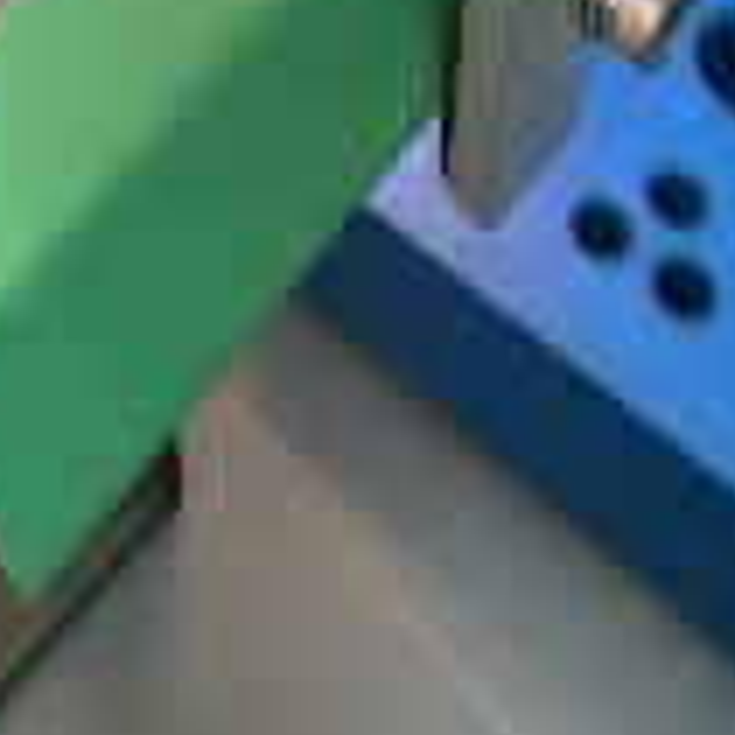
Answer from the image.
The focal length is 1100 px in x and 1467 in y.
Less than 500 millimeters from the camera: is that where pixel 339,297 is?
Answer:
yes
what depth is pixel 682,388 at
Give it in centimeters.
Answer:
Approximately 29.5 centimeters.
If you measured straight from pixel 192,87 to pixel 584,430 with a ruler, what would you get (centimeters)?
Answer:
About 21.3 centimeters.
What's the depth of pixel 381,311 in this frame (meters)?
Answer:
0.341 meters, roughly.
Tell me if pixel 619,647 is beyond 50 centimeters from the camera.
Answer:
no
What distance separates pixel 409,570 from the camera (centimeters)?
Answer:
It's 32.2 centimeters away.
